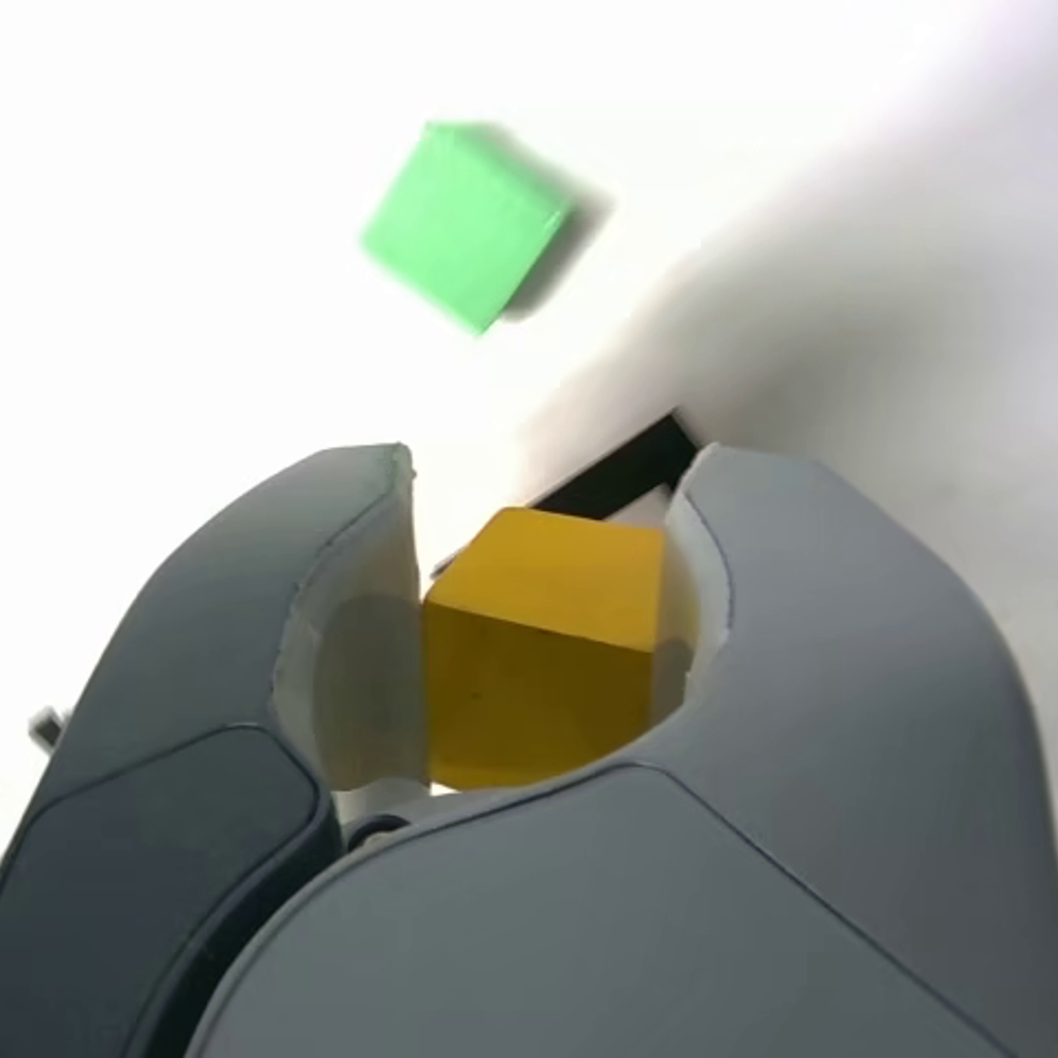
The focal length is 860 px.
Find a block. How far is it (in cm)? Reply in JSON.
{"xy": [466, 221], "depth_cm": 22.8}
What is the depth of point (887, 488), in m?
0.26
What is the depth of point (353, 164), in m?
0.25
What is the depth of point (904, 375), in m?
0.24
